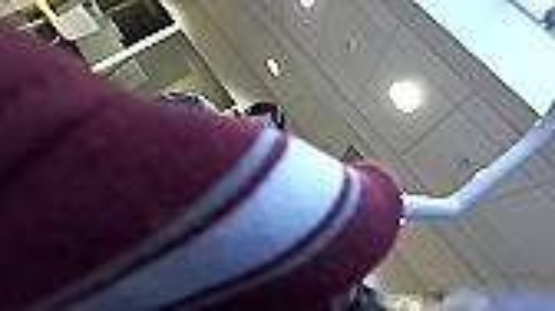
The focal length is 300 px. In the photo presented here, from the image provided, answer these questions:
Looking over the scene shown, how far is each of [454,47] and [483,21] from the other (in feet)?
0.685

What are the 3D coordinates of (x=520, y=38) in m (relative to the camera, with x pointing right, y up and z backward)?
(1.355, 0.690, -1.613)

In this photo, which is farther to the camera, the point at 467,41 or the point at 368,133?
the point at 368,133

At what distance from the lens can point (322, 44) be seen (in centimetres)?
243.6

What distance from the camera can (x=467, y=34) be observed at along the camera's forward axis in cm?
160.3

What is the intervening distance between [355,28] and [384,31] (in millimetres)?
235

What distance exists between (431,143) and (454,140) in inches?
7.95

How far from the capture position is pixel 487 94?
5.472 feet

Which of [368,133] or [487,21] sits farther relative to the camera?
[368,133]

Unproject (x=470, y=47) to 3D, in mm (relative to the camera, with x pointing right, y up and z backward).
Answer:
(1063, 624, -1586)

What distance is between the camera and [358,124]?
2.607 meters

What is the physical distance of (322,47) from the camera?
245.9 cm

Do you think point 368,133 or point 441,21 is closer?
point 441,21

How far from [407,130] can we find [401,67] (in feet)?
1.830

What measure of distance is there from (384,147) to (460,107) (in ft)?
2.703

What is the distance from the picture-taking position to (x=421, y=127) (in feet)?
7.258

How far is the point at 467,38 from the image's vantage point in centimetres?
159.9

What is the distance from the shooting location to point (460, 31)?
1.606 m

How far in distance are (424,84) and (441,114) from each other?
24.0cm

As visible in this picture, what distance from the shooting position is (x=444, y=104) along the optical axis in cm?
192.4

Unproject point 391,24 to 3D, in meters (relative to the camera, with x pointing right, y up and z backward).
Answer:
(0.737, 0.869, -1.844)
